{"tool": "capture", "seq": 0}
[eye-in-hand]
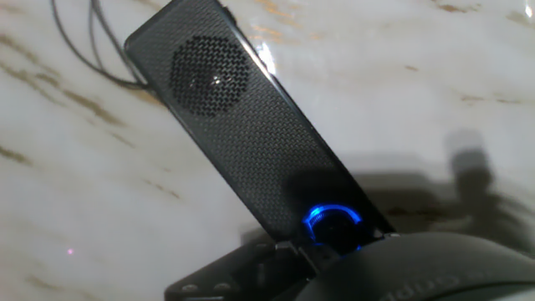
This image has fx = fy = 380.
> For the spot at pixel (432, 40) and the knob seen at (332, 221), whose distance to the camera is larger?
the spot at pixel (432, 40)
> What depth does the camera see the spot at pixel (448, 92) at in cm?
about 26.3 cm
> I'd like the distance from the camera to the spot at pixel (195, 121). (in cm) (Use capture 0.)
about 22.8 cm
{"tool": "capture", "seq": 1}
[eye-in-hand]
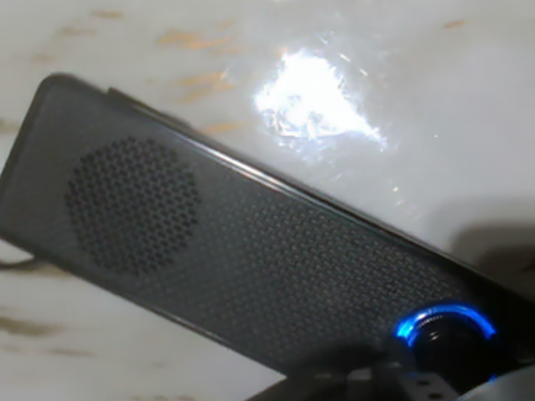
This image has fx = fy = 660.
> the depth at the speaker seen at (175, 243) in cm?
about 23.3 cm
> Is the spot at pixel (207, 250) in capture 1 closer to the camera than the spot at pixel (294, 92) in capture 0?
yep
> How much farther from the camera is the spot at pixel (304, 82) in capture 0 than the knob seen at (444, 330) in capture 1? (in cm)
5.6 cm
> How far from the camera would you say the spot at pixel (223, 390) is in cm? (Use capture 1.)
about 28.3 cm
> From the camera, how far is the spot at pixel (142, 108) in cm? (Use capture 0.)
about 27.4 cm
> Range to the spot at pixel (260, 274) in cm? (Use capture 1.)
about 23.0 cm
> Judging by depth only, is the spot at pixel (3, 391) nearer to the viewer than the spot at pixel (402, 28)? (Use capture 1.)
nope
